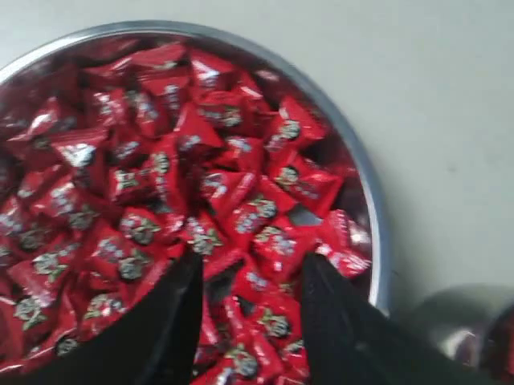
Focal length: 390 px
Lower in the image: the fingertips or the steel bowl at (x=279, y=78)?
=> the fingertips
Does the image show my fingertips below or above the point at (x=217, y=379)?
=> above
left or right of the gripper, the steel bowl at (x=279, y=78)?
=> right
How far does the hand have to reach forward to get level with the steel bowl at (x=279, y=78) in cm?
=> 12.5 cm
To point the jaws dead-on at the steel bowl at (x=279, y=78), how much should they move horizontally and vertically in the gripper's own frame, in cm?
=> right: 1.5 cm and up: 4.6 cm
